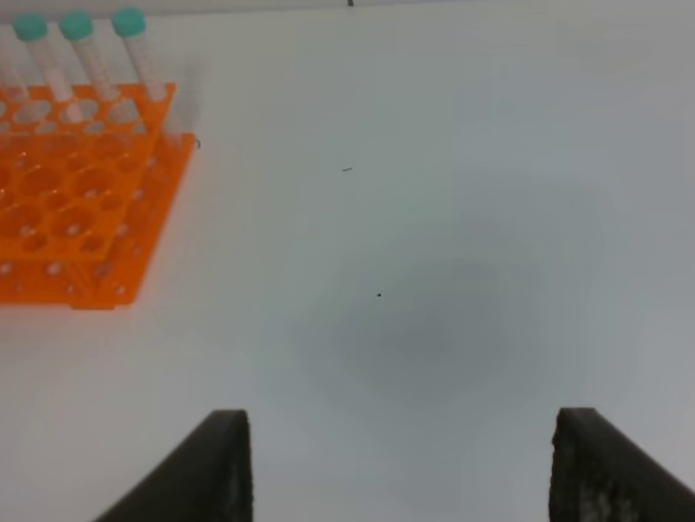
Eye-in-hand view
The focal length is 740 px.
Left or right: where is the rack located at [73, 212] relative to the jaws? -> Left
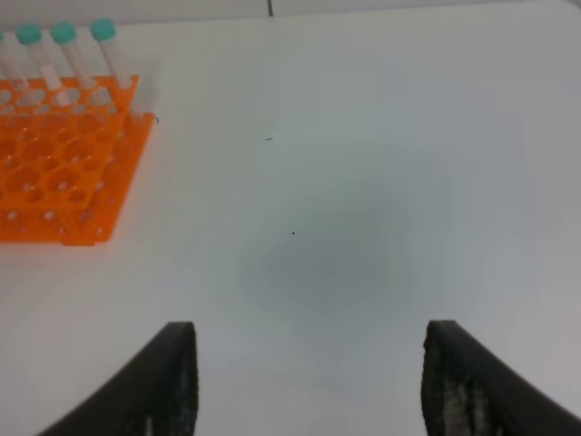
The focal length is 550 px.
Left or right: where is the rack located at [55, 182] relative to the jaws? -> Left
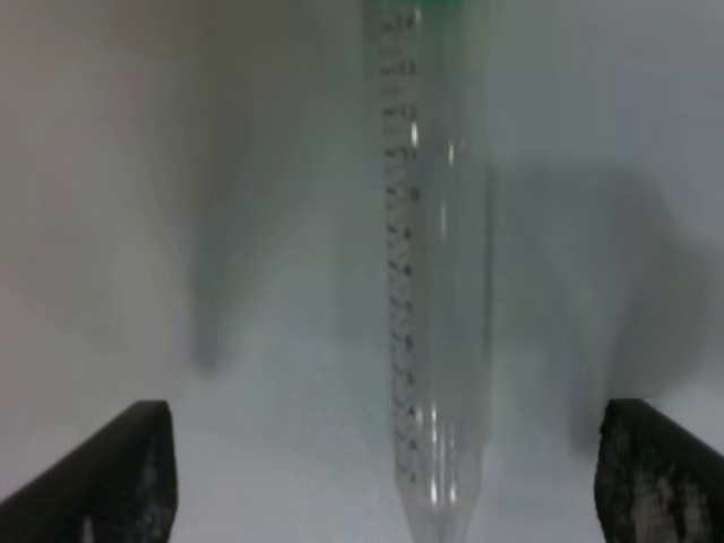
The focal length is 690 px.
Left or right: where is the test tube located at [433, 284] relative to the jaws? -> Right
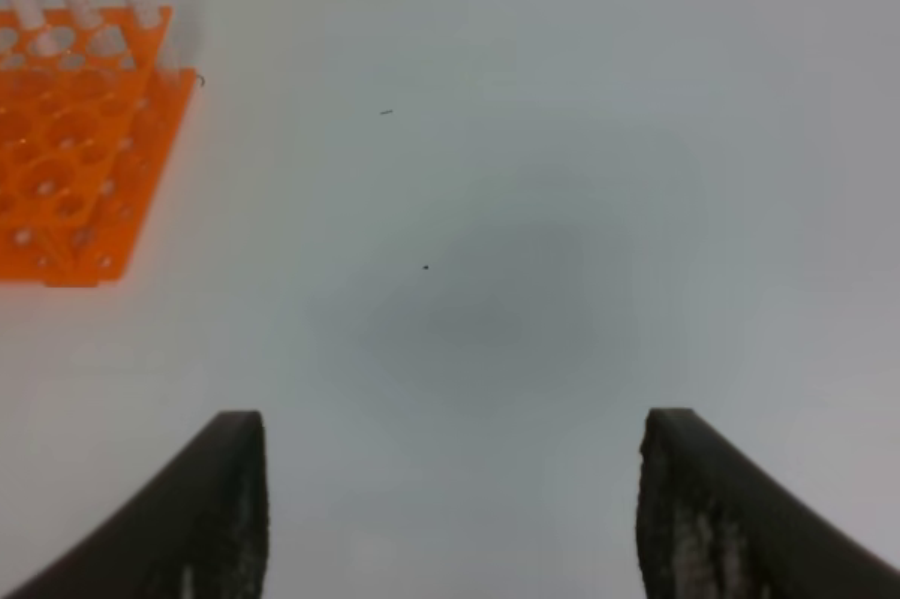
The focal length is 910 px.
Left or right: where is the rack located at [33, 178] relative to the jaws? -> Left
